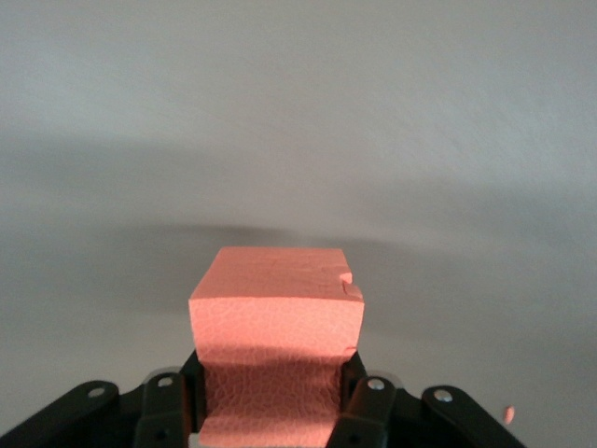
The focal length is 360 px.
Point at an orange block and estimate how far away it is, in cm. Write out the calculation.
Position in the image: (276, 312)
Endpoints: (196, 347), (355, 347)
Apparent size = 355 - 196 = 159 px
True size ≈ 5.8 cm
Distance from the camera = focal length × true size / apparent size = 360 × 5.8 / 159 = 13.1 cm
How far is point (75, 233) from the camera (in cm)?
25.9
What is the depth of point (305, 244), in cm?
26.0
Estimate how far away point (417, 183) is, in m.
0.251
